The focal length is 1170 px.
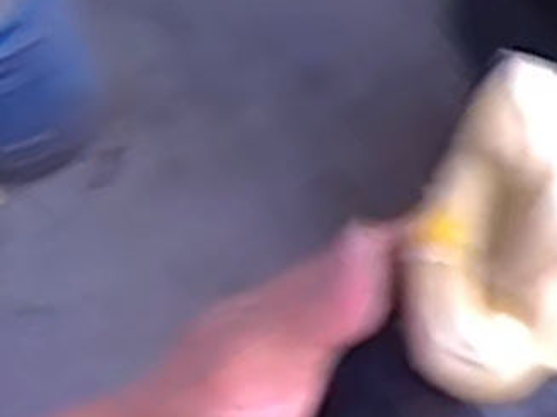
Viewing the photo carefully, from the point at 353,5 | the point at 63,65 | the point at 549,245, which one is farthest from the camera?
the point at 353,5

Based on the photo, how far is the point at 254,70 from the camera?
5.535ft

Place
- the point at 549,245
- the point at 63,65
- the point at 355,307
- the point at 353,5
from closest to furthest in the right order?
the point at 549,245 → the point at 355,307 → the point at 63,65 → the point at 353,5

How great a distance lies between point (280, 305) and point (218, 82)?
1.385 m

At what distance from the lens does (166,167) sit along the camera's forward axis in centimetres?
172.8

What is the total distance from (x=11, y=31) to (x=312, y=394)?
1188 mm

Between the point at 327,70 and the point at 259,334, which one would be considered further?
the point at 327,70

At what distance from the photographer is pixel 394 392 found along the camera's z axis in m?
0.333

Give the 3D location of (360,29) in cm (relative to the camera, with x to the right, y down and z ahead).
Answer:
(11.6, -25.4, 165.5)

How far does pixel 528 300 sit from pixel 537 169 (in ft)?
0.137

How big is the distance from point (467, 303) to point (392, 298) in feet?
0.066

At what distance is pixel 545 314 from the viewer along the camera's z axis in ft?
1.016

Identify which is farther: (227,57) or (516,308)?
(227,57)

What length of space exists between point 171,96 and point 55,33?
0.966ft

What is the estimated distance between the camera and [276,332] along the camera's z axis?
32.3 cm

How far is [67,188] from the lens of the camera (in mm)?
1724

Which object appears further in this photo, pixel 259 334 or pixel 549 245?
pixel 259 334

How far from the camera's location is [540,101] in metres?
0.285

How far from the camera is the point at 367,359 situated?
32.9 cm

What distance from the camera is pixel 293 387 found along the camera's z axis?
32.8 cm

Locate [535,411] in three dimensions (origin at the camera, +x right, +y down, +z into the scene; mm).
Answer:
(73, 57, 331)

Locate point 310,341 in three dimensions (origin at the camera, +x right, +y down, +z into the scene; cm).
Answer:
(0.9, 3.6, 32.0)
